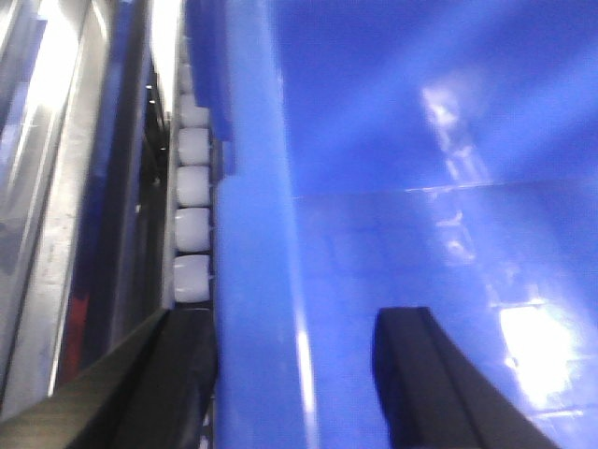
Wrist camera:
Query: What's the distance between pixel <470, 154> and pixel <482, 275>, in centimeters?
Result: ~8.1 cm
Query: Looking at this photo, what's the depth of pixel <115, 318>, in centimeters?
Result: ~30.2 cm
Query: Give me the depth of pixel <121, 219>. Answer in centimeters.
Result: ~32.6 cm
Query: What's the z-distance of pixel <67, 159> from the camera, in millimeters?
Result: ~333 mm
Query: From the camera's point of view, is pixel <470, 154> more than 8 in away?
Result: Yes
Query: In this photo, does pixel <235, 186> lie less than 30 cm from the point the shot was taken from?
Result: Yes
